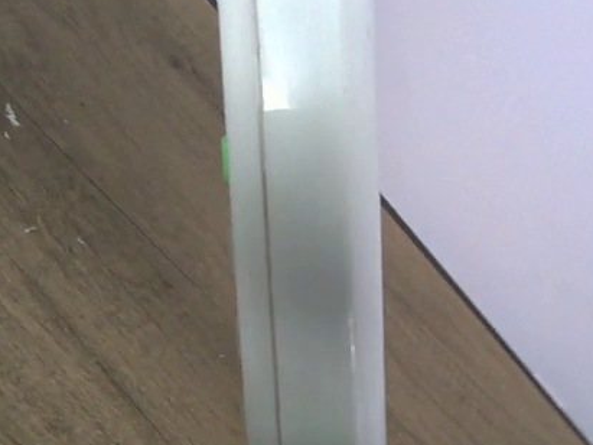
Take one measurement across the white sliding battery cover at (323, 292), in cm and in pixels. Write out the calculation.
True span ~ 1.6 cm
Edges: (238, 295), (381, 290)
Apparent span = sqrt((381 - 238)**2 + (295 - 290)**2) = 143 px
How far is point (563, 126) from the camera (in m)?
0.449
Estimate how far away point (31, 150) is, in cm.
30.0
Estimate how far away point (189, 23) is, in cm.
44.9
